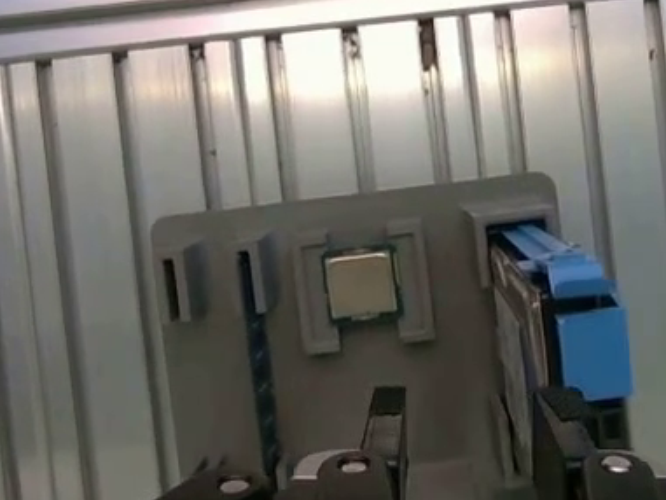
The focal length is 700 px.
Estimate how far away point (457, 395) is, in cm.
35.3
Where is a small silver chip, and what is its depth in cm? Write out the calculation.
Pixel: (357, 275)
Edge pixels: (326, 288), (393, 282)
Size in pixels = sqrt((393 - 326)^2 + (288 - 282)^2) = 67 px
Physical size ≈ 3.3 cm
Distance from the camera = focal length * physical size / size in pixels = 700 * 3.3 / 67 = 34.5 cm
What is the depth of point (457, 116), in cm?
36.3
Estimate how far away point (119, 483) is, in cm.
35.7
